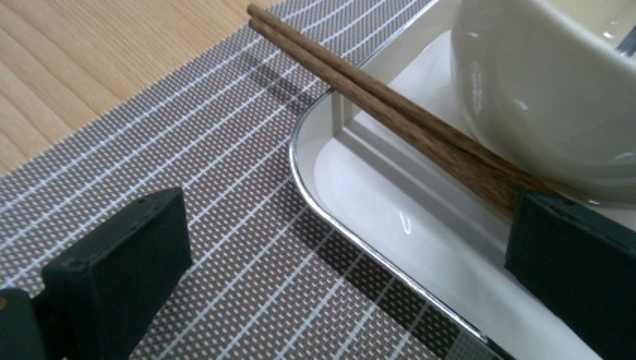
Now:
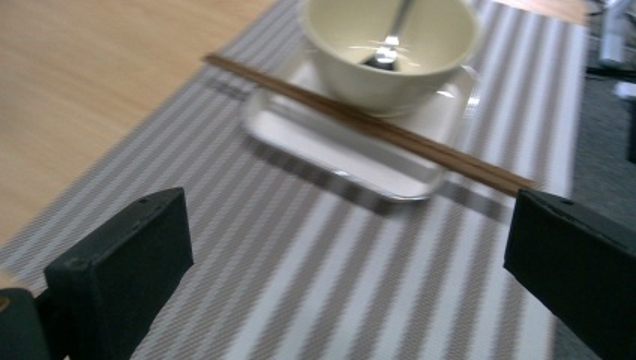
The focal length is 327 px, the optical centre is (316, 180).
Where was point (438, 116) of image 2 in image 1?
out of view
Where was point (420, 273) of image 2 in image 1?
out of view
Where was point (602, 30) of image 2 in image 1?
out of view
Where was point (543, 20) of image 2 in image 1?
out of view
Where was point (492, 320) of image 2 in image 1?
out of view
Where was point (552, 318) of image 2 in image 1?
out of view
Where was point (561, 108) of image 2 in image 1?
out of view
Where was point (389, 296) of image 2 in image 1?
out of view
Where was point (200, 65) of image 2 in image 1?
[234, 31]
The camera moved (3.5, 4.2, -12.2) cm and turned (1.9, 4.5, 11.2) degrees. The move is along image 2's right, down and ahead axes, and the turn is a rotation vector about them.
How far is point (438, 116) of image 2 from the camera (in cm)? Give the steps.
Match in image 1: out of view, so can't triangulate
Estimated depth ≈ 25.8 cm
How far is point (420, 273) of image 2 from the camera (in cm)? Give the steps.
Match in image 1: out of view, so can't triangulate
Estimated depth ≈ 19.4 cm
